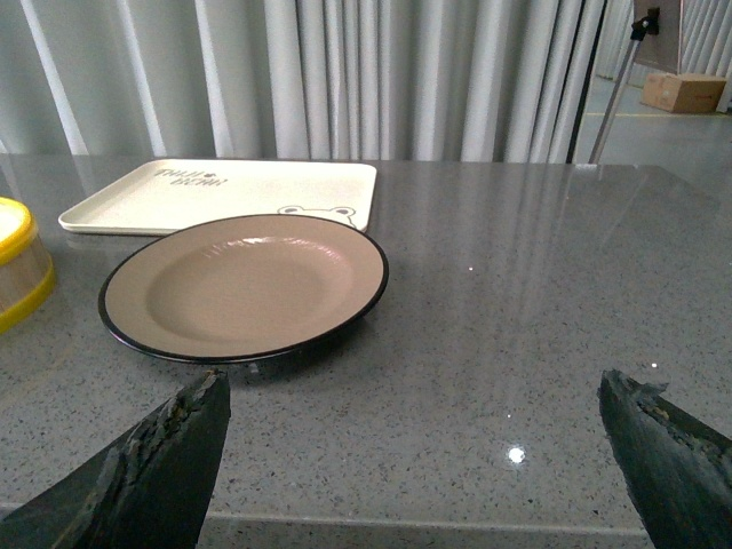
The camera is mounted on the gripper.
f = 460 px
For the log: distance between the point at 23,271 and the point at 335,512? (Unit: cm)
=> 34.5 cm
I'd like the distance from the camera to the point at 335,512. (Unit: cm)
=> 24.0 cm
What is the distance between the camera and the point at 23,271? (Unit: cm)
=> 39.1 cm
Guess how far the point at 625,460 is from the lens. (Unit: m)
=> 0.091 m
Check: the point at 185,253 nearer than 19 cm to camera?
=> nope
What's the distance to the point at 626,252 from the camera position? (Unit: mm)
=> 509 mm
